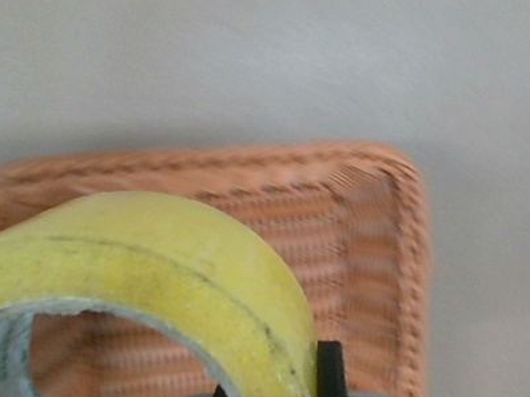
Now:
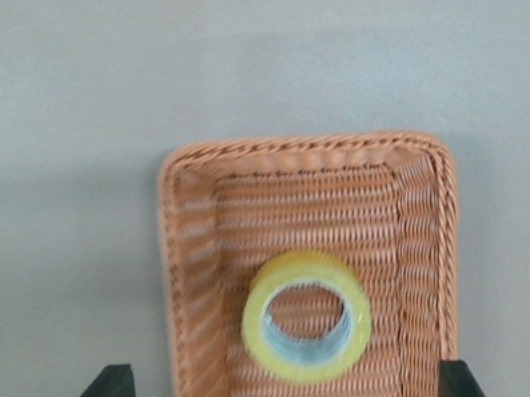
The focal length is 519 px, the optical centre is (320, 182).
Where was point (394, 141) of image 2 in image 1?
[337, 155]
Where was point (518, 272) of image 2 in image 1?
[498, 323]
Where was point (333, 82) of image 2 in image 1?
[251, 66]
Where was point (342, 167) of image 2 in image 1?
[261, 189]
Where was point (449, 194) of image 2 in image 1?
[414, 228]
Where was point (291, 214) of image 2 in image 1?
hidden
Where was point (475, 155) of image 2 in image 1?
[447, 172]
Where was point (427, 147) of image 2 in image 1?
[384, 164]
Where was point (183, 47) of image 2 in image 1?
[22, 7]
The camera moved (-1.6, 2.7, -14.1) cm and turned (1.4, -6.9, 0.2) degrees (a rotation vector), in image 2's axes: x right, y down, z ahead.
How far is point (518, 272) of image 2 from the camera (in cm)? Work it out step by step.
Match in image 1: (498, 323)
Lens distortion: small
With the camera's turn undone = (498, 323) rotated by (-1.4, 6.9, -0.2) degrees = (573, 344)
Parallax in y = 344 − 272 = 72 px
Pixels from centre = 344 − 182 = 162 px
Depth = (focal length × move down − pixels from centre × move ahead) ÷ parallax = (519 × 2.7 − 162 × (-14.1)) ÷ 72 = (1401.3 − (-2284.2)) ÷ 72 = 3685.5 ÷ 72 = 51.2 cm
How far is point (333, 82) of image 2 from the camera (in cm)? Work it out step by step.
Match in image 1: (251, 66)
Lens distortion: small
With the camera's turn undone = (251, 66) rotated by (-1.4, 6.9, -0.2) degrees = (314, 80)
Parallax in x = 314 − 333 = -19 px
Pixels from centre = 314 − 320 = -6 px
Depth = (focal length × move right − pixels from centre × move ahead) ÷ parallax = (519 × (-1.6) − (-6) × (-14.1)) ÷ (-19) = (-830.4 − 84.6) ÷ (-19) = -915 ÷ (-19) = 48.2 cm
